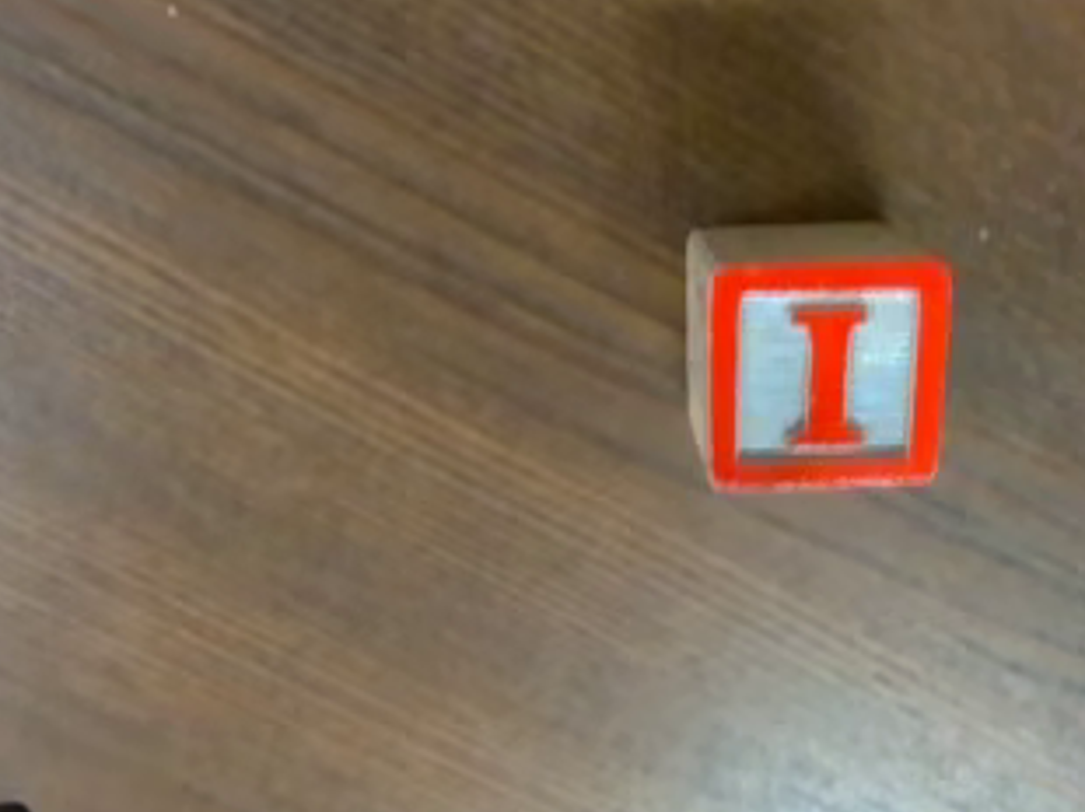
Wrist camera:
How far is the block seen at <813, 299> from where the picture was taken?
(A) 39 cm
(B) 14 cm
(C) 23 cm
(D) 8 cm
Answer:
B
Width of the block seen at <813, 299> greater than 4.9 cm?
(A) No
(B) Yes
Answer:
A
